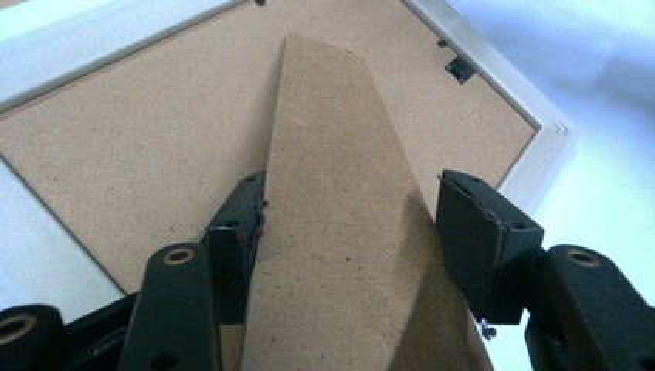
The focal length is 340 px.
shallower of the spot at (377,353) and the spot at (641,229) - the spot at (377,353)
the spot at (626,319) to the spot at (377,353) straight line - 0.041 m
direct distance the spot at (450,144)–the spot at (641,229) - 0.122 m
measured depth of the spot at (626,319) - 0.052 m
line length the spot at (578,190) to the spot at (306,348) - 0.206 m
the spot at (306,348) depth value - 0.064 m
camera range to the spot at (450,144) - 0.178 m
